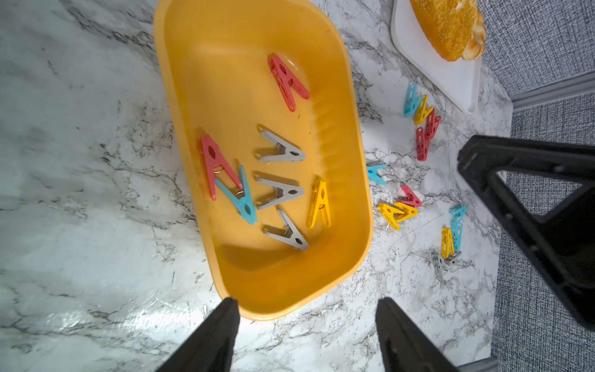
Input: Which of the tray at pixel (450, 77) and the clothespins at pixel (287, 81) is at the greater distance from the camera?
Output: tray
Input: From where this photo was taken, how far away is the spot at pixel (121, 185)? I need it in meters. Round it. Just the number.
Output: 0.17
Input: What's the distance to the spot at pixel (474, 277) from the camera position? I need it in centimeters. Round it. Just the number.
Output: 49
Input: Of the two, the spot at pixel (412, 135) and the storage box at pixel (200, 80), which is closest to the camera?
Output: storage box at pixel (200, 80)
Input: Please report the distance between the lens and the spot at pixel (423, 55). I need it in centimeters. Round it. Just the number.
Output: 38
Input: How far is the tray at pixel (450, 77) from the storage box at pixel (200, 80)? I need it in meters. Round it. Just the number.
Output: 0.48
